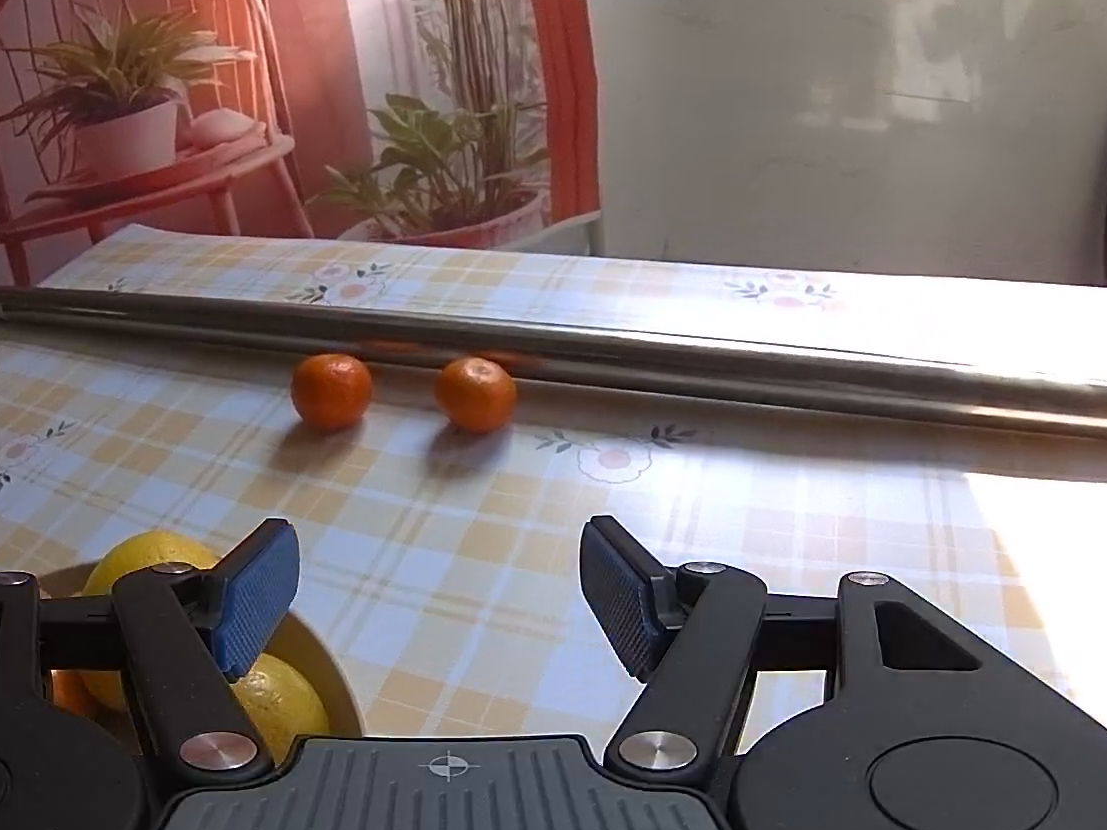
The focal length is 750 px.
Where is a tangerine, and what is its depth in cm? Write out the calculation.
Pixel: (332, 386)
Opposite edges: (290, 392), (371, 392)
Size in pixels = 371 - 290 = 81 px
True size ~ 3.8 cm
Depth = focal length * true size / size in pixels = 750 * 3.8 / 81 = 35.2 cm
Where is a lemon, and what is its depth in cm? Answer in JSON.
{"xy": [276, 698], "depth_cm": 18.4}
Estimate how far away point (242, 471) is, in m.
0.336
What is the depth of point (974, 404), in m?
0.265
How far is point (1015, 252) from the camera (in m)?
1.123
